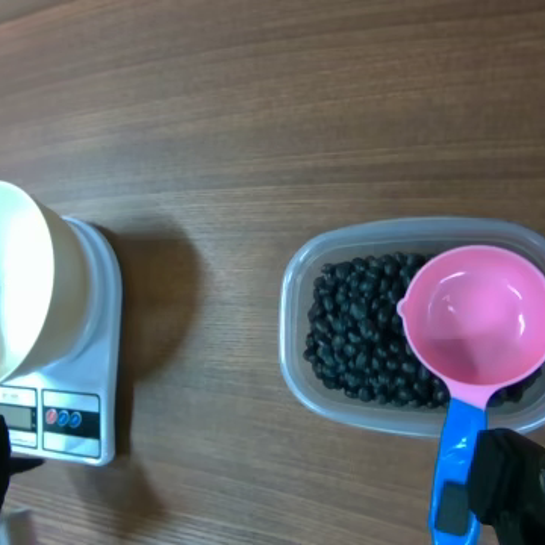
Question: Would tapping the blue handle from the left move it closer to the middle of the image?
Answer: No.

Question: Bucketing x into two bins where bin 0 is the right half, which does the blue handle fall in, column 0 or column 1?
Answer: Column 0.

